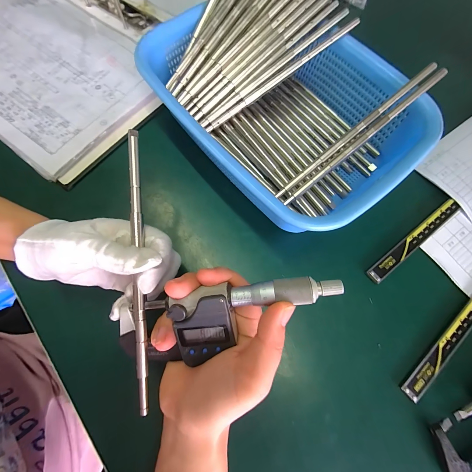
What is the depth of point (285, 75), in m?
0.260
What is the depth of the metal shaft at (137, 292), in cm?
17.9
